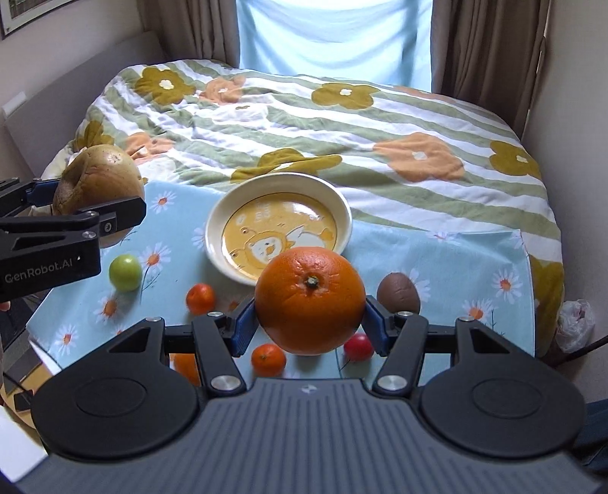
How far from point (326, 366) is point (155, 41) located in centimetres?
189.9

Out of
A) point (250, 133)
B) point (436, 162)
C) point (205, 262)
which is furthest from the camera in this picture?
point (250, 133)

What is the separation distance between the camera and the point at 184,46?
4.284 feet

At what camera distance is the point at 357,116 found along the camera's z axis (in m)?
0.949

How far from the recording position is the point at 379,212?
0.658m

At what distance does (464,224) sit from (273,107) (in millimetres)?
802

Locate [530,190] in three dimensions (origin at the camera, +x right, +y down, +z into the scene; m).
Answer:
(0.655, -0.124, 0.634)

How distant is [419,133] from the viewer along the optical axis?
0.868 metres

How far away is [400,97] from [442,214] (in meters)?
0.627

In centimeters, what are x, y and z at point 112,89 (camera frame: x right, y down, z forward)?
(-90.5, -66.8, 95.5)

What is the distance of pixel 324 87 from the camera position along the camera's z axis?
1094 mm

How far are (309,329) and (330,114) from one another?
0.976 metres

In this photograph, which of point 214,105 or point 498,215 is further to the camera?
point 214,105

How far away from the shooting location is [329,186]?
40.5cm

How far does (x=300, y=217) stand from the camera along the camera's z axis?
1.341 feet

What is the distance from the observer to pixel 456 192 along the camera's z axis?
0.685 m

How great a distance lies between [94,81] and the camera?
37.68 inches

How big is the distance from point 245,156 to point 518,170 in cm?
88.9

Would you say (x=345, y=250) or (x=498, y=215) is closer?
(x=345, y=250)

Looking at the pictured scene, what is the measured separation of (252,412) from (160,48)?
195.3cm

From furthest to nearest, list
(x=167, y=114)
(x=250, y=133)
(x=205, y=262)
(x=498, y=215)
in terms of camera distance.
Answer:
(x=167, y=114)
(x=250, y=133)
(x=498, y=215)
(x=205, y=262)

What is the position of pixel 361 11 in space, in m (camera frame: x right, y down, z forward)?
(0.281, -1.147, 1.112)
